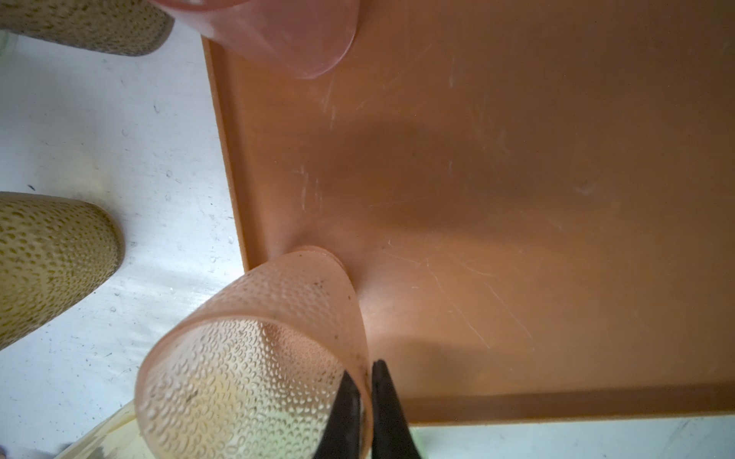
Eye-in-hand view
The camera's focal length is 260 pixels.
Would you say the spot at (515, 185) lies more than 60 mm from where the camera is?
yes
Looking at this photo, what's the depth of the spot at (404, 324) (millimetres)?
159 mm
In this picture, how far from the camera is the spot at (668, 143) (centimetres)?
13.1 cm
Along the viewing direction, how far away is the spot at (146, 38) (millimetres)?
126 mm
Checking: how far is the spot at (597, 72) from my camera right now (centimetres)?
12.6 cm
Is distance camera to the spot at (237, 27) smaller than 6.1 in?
yes
